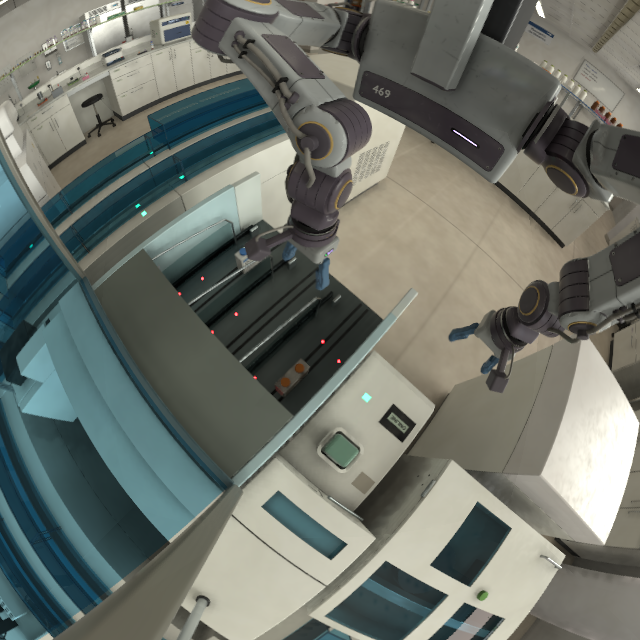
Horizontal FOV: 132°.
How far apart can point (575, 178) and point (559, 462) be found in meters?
0.704

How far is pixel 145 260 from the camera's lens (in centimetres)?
52.9

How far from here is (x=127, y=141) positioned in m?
2.269

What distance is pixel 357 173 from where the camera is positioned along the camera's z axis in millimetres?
1738

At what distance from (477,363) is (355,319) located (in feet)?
4.575

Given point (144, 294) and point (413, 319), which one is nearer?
point (144, 294)

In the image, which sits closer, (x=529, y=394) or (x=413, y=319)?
(x=529, y=394)

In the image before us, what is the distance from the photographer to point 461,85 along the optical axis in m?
0.254

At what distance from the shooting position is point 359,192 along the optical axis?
6.597 ft

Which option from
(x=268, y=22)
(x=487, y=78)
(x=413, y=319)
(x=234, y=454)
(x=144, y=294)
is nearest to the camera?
(x=268, y=22)

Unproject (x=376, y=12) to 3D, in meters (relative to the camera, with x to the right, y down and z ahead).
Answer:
(0.086, -0.466, 0.226)

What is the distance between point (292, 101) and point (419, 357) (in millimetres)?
1651

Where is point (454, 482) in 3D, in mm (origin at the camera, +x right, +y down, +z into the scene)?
(321, 387, 529)

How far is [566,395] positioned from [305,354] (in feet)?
2.589

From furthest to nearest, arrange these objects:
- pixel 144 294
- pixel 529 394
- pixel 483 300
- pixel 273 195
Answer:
pixel 483 300 → pixel 273 195 → pixel 529 394 → pixel 144 294

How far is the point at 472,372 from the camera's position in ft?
5.435

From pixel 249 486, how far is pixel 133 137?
378.4cm

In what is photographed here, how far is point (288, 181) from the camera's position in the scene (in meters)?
0.286

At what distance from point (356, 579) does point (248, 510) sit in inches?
11.83

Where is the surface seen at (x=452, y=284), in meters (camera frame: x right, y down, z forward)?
(0.998, -0.267, 1.917)

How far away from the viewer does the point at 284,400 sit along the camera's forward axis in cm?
64.4

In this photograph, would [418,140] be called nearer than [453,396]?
No

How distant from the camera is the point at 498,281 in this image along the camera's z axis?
201.3cm
